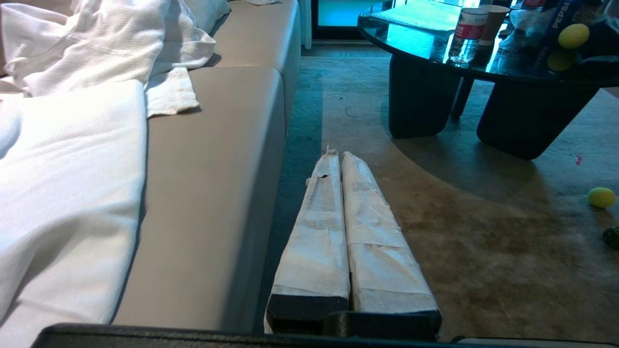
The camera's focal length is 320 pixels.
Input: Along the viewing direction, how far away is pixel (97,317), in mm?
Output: approx. 312 mm
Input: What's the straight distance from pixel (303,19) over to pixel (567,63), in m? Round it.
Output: approx. 1.58 m
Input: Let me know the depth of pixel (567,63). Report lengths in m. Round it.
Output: approx. 0.85 m
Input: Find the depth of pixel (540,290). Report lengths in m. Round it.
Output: approx. 0.82 m
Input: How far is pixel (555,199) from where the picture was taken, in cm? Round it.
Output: approx. 107 cm
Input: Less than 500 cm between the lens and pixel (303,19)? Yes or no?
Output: yes
